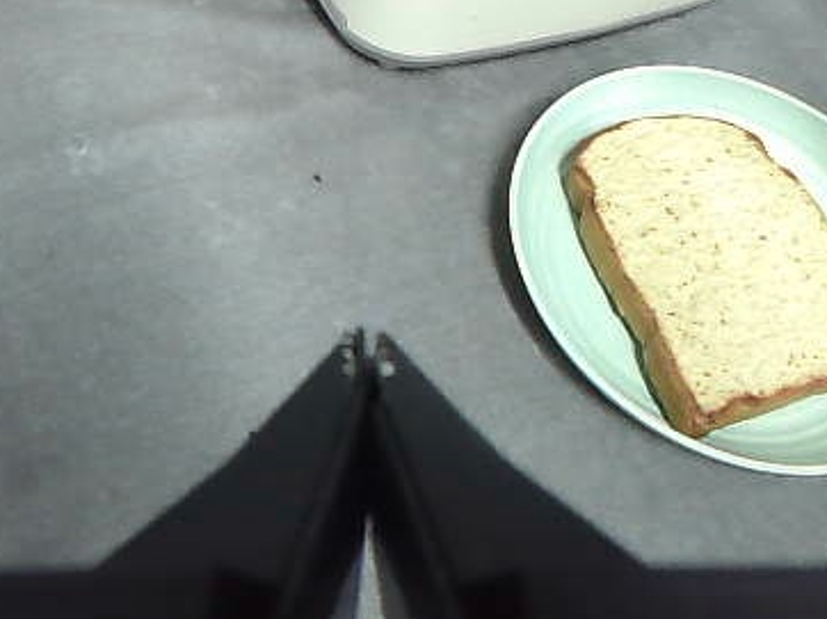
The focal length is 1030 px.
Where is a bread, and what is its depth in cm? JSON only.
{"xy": [718, 254], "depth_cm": 44.0}
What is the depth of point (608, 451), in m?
0.413
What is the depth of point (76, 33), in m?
0.491
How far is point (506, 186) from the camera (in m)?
0.479
